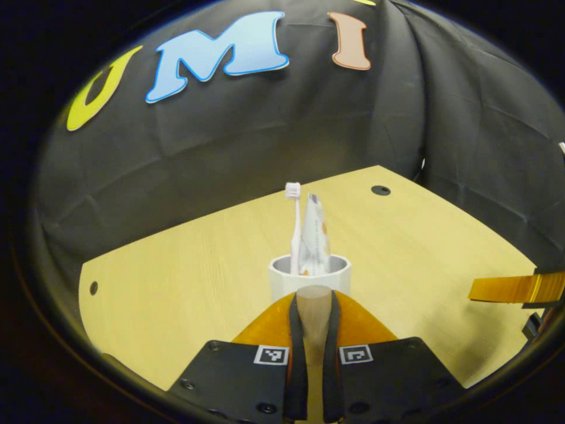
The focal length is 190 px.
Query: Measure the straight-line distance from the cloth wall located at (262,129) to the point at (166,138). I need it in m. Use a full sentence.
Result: The segment joining the cloth wall located at (262,129) and the point at (166,138) has a length of 0.237 m.
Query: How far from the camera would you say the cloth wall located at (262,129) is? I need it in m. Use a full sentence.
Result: From the viewpoint of this photo, the cloth wall located at (262,129) is 0.410 m away.
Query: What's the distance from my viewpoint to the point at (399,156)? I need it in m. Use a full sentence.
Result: From where the picture was taken, the point at (399,156) is about 0.563 m away.
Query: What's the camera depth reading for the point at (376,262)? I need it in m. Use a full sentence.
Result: The distance between the lens and the point at (376,262) is 0.295 m.
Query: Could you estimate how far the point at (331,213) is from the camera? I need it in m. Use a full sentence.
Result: The point at (331,213) lies at roughly 0.421 m from the camera.
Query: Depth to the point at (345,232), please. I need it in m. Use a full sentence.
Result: The point at (345,232) sits 0.368 m from the camera.
